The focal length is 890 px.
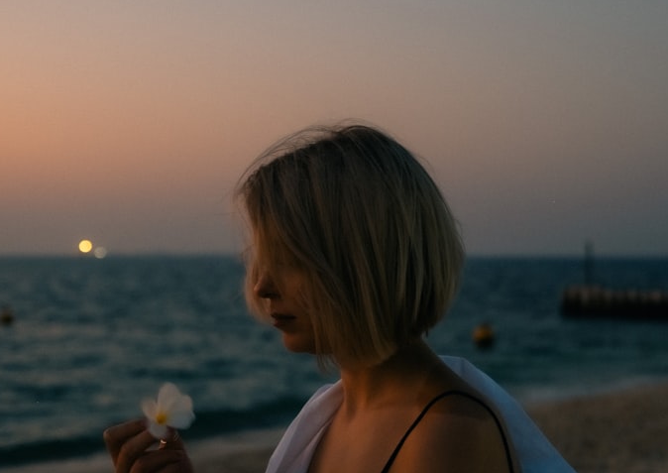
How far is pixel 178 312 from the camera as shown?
5783 cm

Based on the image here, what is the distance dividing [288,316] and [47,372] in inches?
1095

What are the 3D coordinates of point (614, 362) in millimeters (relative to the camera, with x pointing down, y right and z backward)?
(4432, 9883, -31067)

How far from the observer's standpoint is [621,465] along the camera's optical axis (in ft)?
38.1

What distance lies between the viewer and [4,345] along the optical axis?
116 feet

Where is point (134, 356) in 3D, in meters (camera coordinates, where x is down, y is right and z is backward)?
(4.51, -7.50, -33.09)

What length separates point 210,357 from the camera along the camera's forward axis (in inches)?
1294

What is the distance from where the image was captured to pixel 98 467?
538 inches

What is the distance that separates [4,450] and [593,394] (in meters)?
13.9

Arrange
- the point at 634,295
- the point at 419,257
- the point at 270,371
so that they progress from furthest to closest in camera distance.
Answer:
the point at 634,295 > the point at 270,371 > the point at 419,257

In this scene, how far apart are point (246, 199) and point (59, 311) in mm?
57772

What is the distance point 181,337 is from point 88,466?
89.3 feet

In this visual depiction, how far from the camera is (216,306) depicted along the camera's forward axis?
2546 inches

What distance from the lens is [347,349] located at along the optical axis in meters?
1.53

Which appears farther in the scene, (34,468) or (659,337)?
(659,337)

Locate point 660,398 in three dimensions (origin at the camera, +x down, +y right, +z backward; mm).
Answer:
(3522, 7115, -19218)

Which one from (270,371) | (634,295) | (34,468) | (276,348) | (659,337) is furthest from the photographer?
(634,295)

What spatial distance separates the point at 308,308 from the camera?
156 centimetres

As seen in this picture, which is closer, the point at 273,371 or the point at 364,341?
the point at 364,341

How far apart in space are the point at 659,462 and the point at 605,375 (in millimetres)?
16420

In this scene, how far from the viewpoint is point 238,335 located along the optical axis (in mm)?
41205

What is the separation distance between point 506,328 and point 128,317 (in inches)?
876
